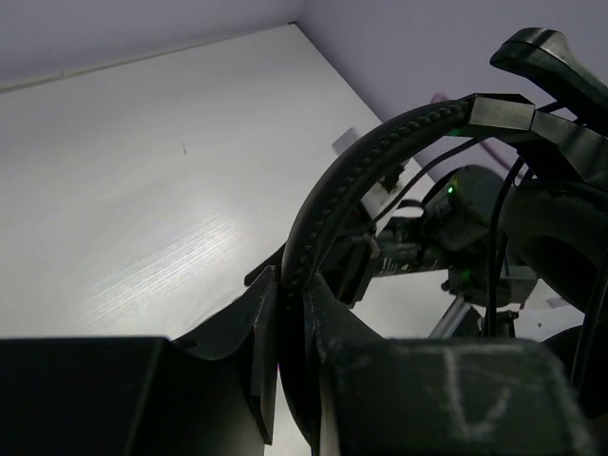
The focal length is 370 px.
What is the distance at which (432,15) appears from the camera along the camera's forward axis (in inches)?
27.78

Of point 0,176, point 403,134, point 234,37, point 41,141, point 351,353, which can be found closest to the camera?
point 351,353

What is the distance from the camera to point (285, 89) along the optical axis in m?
0.776

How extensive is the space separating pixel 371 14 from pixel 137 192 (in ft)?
1.989

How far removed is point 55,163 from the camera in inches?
20.05

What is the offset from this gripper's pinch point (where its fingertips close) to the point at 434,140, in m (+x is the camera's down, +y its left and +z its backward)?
(-0.047, -0.048, 0.026)

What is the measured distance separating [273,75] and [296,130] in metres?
0.145

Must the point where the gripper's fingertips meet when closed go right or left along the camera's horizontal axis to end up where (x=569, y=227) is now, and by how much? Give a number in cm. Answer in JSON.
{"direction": "right", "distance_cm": 10.4}

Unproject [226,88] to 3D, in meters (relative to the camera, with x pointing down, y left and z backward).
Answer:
(-0.276, 0.153, -0.707)

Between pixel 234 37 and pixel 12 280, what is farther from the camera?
pixel 234 37

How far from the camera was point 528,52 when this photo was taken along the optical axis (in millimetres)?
118

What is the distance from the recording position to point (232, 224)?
0.586 meters

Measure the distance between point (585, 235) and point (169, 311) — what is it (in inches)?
18.41

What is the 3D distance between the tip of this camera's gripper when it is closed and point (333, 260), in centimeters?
16.8

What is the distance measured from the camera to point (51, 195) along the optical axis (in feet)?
1.606

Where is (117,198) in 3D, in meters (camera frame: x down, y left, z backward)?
(-0.050, 0.270, -0.526)

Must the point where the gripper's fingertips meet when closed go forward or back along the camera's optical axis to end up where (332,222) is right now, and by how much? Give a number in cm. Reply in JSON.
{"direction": "back", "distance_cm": 3.0}

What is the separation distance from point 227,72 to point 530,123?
70.3 cm

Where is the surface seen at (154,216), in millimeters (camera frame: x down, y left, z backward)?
(-25, 221, -538)

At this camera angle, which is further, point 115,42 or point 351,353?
point 115,42

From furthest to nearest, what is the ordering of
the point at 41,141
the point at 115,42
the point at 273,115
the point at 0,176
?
the point at 273,115 > the point at 115,42 > the point at 41,141 > the point at 0,176

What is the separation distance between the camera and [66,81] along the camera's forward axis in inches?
22.48

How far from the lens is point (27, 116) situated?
0.521 m

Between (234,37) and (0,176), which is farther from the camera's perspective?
(234,37)

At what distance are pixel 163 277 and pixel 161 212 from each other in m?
0.101

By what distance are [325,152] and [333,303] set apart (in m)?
0.667

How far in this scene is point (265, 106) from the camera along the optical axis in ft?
2.392
